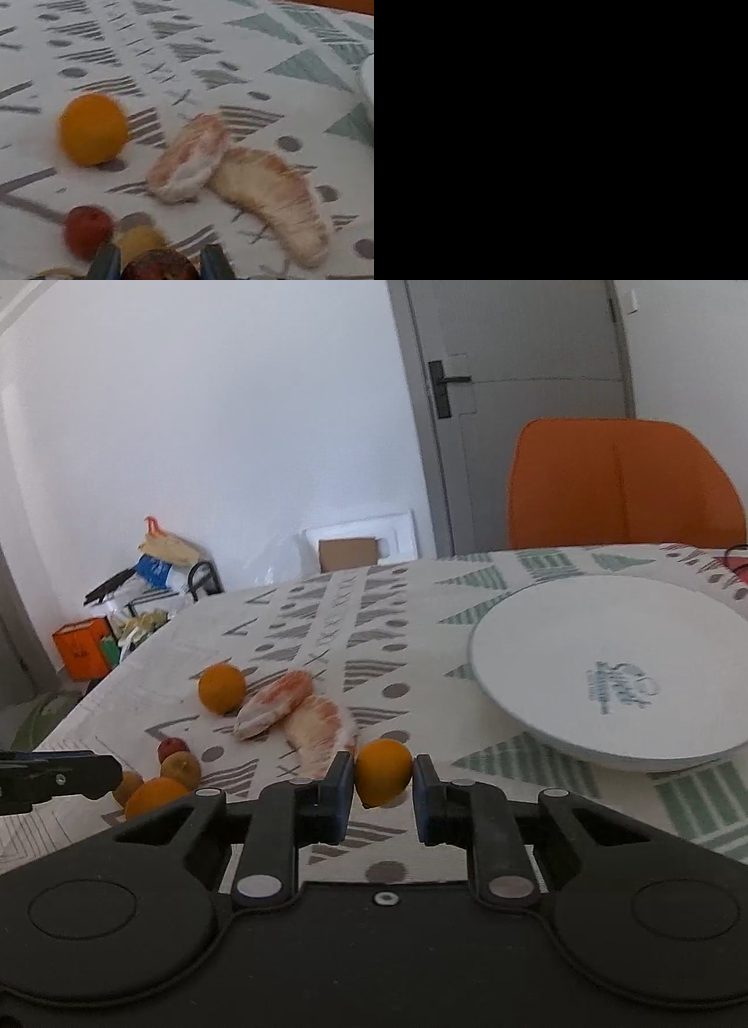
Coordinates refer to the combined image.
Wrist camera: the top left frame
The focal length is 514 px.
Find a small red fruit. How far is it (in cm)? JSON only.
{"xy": [87, 232], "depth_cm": 22.4}
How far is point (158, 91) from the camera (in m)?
0.349
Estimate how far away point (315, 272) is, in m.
0.252
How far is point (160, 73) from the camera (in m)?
0.372
